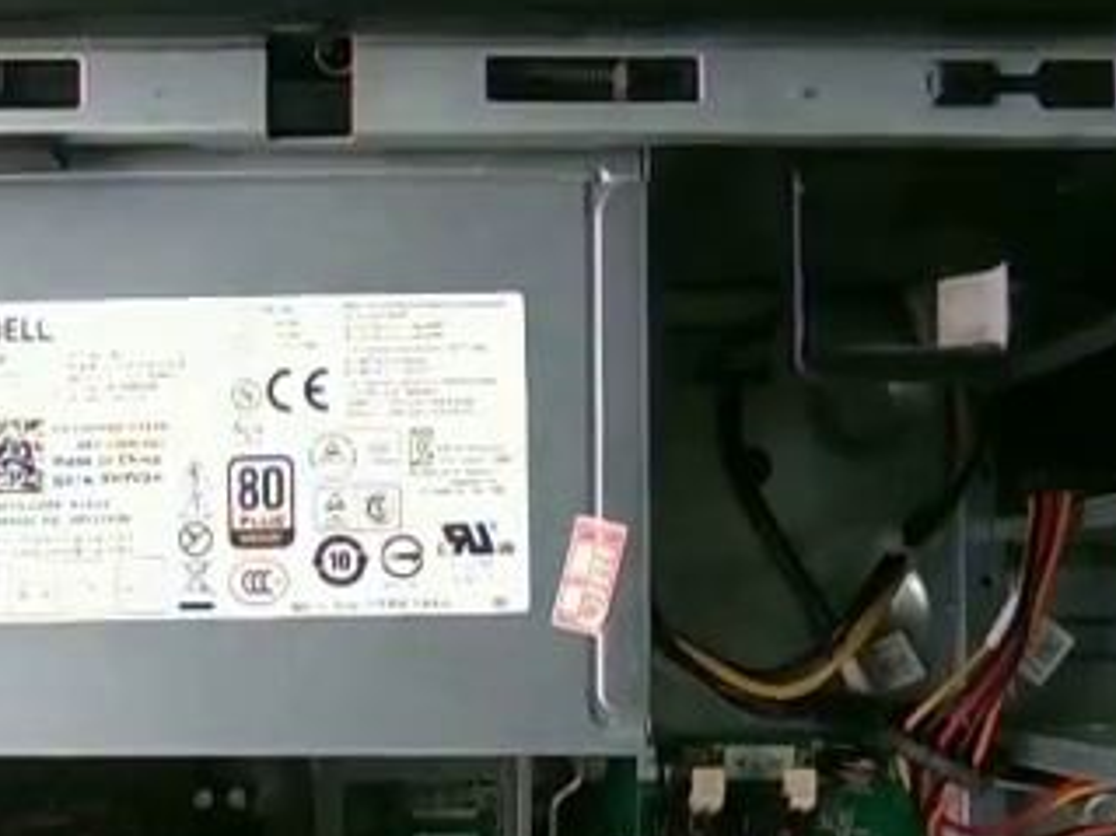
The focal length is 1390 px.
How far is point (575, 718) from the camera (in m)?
0.18
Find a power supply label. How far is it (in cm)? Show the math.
Pixel: (320, 452)
Edge pixels: (230, 300), (236, 618)
Span in the image = √((236 - 230)² + (618 - 300)²) = 318 px
Actual span ≈ 4.2 cm
Distance from the camera = focal length × actual span / span in the image = 1390 × 4.2 / 318 = 18.4 cm
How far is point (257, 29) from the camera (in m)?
0.17
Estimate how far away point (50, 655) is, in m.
0.18
